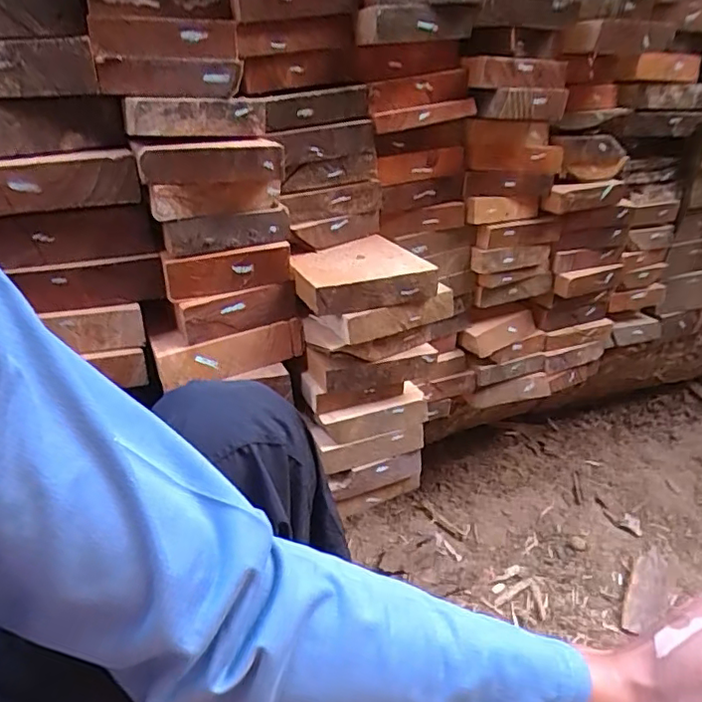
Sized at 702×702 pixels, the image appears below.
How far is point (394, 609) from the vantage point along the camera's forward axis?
0.327m

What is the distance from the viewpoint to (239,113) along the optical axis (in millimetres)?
514

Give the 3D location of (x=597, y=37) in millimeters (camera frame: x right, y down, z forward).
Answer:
(285, -363, 655)

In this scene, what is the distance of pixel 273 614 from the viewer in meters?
0.301

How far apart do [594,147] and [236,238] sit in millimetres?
503

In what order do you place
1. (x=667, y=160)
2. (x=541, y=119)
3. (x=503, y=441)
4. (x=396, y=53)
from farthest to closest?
(x=503, y=441), (x=667, y=160), (x=541, y=119), (x=396, y=53)

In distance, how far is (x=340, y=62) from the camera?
0.580 metres

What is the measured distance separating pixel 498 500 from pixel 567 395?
25.9 centimetres

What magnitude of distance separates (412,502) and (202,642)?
0.693 meters

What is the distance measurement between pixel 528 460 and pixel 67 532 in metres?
0.917

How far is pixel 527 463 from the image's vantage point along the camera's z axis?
102.7cm

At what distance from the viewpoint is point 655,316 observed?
0.955m

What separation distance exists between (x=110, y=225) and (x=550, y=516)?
78.0 cm

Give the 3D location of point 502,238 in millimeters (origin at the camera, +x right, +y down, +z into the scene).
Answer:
(195, -145, 728)

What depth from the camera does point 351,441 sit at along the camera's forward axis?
606 mm

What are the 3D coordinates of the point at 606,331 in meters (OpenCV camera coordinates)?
(0.398, -0.030, 0.884)

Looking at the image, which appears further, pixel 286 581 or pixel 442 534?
pixel 442 534

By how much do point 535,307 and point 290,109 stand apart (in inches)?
18.02

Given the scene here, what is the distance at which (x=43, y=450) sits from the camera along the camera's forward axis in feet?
0.779

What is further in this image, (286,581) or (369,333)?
(369,333)

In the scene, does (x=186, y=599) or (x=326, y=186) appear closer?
(x=186, y=599)

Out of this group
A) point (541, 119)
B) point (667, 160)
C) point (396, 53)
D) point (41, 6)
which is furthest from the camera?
point (667, 160)

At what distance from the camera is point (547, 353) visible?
0.849m
